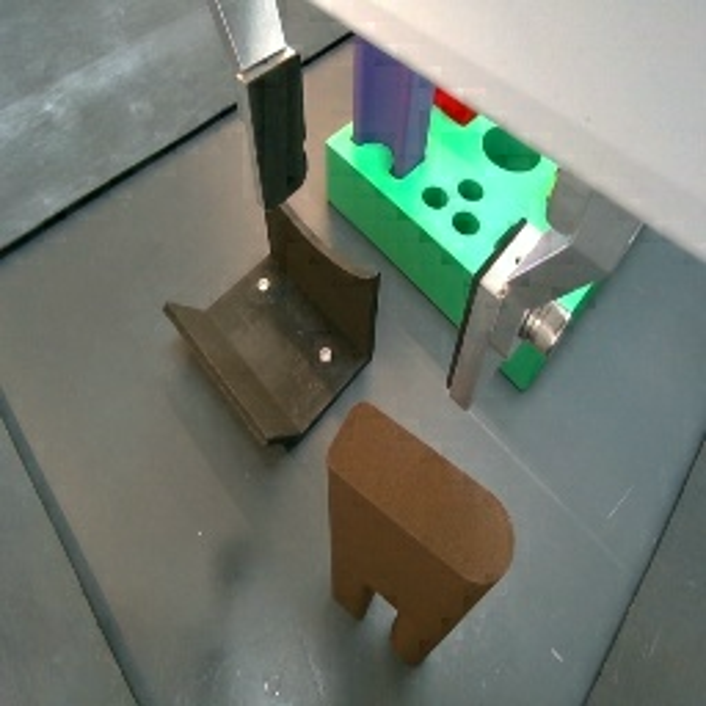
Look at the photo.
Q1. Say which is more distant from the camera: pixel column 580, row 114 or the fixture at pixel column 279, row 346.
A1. The fixture at pixel column 279, row 346, it's more distant.

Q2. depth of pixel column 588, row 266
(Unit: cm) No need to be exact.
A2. Somewhere near 9 centimeters.

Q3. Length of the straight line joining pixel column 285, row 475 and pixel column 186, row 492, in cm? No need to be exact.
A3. I get 7 centimeters.

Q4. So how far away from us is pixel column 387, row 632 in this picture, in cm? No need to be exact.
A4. The depth is 26 centimeters.

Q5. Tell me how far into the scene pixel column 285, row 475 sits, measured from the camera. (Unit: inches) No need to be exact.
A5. Roughly 12 inches.

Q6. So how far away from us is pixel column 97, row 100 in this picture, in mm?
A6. Somewhere near 421 millimeters.

